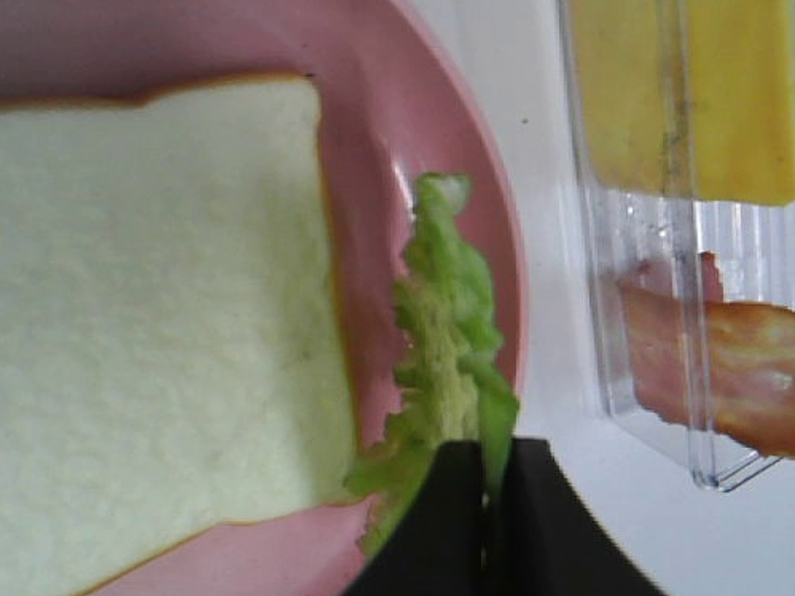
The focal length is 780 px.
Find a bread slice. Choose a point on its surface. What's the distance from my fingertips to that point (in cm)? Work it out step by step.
Where the fingertips would meet: at (487, 496), depth ≈ 12.1 cm
Bread slice: at (166, 397), depth ≈ 16.8 cm
Forward = object depth - fingertip depth = 16.8 - 12.1 = 4.7 cm
Right of the fingertips ≈ -6.8 cm
Down from the fingertips ≈ -0.9 cm
Distance = √(forward² + right² + down²) = √(4.7² + (-6.8)² + (-0.9)²) = 8.3 cm
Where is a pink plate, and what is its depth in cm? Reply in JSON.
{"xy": [82, 18], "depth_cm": 16.4}
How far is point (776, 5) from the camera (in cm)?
17.8
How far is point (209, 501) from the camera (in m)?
0.178
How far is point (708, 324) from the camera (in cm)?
22.8
